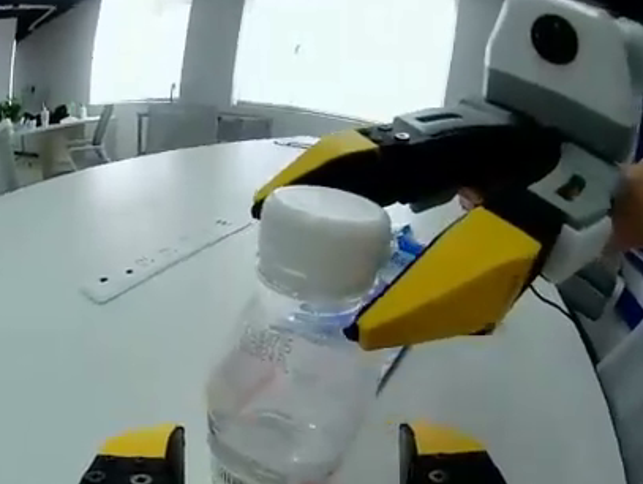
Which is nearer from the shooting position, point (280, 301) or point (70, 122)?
point (280, 301)

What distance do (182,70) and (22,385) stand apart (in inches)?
131.16

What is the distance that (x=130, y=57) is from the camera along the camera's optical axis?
9.657 ft

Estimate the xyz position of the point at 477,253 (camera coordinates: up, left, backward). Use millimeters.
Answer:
(-2, -36, -71)

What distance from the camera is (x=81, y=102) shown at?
11.089 feet

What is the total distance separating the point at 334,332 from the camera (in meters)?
0.079

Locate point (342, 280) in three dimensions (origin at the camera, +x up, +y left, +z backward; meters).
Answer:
(-0.009, -0.005, -0.074)

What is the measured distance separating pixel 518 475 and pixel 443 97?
96.93 inches

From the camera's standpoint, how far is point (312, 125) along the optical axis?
252.9 centimetres

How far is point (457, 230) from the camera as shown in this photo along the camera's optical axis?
0.253 ft

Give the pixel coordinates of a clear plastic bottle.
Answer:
(291, 380)

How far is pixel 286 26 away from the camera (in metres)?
2.350

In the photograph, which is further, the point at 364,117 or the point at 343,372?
the point at 364,117

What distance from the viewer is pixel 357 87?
236.4 centimetres

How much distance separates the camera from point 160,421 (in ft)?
0.600

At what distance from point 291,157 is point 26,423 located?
115.5cm

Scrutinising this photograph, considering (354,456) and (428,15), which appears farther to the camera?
(428,15)

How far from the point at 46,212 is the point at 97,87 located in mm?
4125

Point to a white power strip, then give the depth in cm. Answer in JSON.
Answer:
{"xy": [172, 257], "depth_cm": 39.2}
